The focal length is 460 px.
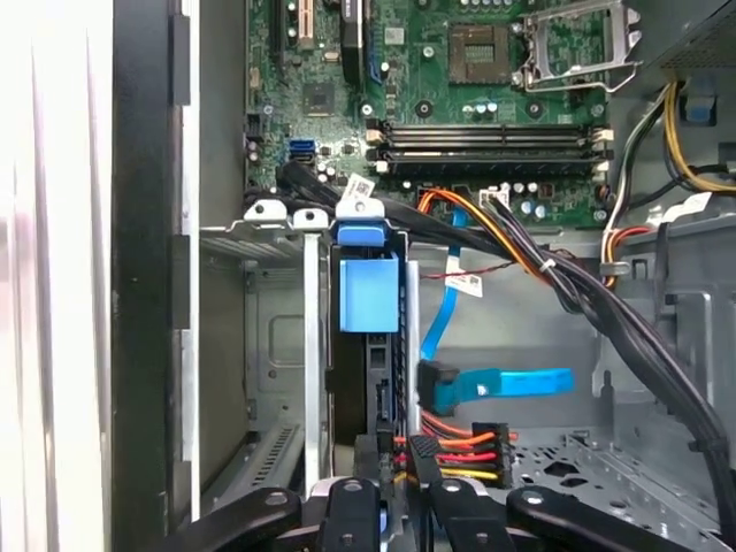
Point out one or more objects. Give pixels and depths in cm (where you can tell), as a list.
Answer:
- disk (368, 294): 16.5 cm
- flat blue wire (500, 384)

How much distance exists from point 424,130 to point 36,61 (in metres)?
0.284

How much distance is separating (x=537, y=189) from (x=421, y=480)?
0.768 feet

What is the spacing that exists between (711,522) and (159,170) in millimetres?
269

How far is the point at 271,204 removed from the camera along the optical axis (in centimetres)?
16.4

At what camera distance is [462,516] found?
9.8 cm

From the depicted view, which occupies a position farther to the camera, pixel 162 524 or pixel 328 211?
pixel 328 211

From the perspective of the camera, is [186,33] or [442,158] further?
[442,158]

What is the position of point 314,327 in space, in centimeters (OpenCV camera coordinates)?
(-1.9, 1.7, 16.8)

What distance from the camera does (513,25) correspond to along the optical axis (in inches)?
12.16

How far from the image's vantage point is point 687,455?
0.240m

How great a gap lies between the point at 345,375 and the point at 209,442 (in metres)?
0.097

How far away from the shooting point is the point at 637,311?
0.835ft

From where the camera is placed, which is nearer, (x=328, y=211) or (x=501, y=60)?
(x=328, y=211)

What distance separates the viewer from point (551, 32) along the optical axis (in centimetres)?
31.0

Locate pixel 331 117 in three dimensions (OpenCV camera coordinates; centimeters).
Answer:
(-2.2, -11.0, 30.7)

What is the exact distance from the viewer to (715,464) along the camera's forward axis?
18.6 centimetres

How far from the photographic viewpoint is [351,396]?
0.554 ft
